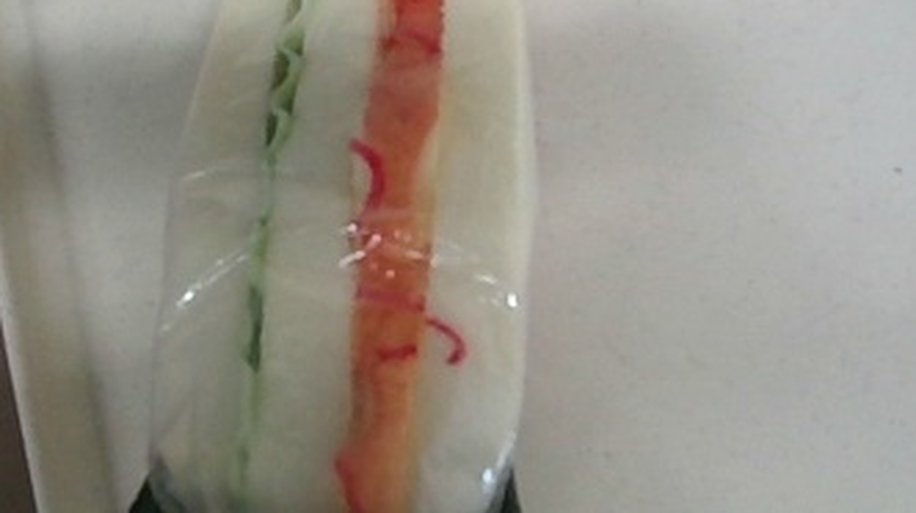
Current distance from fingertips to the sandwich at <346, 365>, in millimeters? 45
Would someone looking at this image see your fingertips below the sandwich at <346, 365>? yes
